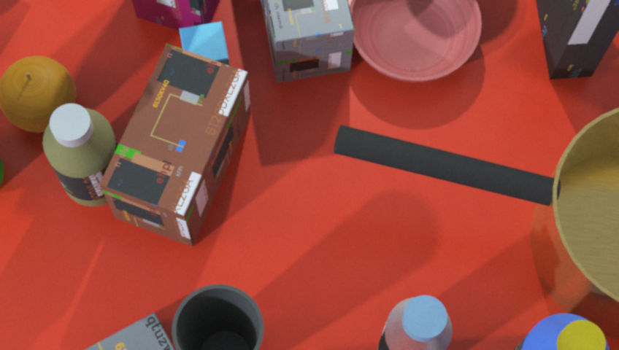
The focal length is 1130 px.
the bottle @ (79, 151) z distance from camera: 84.7 cm
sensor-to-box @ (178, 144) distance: 86.4 cm
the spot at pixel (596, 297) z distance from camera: 83.5 cm
